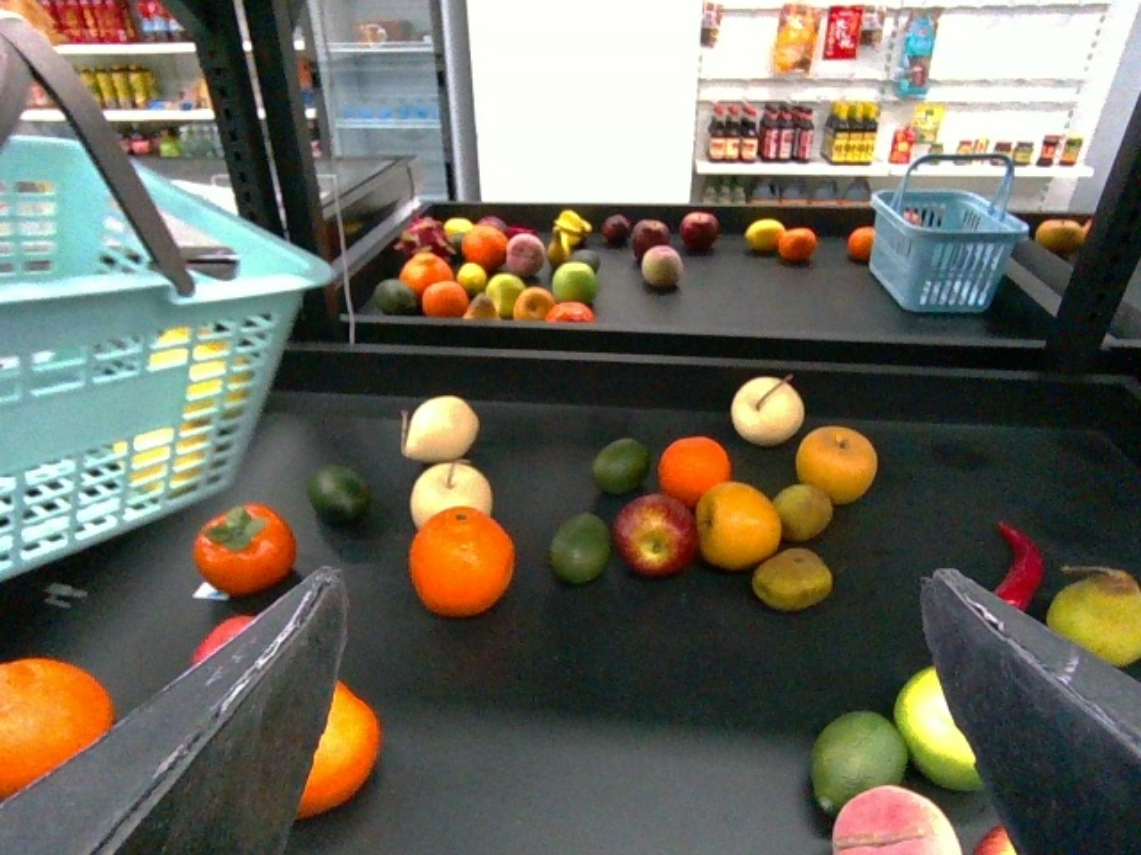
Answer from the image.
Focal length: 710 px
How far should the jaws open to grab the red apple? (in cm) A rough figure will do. 8
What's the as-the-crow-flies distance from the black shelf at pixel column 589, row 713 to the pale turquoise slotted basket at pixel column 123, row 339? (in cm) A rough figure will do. 42
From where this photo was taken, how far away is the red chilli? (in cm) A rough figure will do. 67
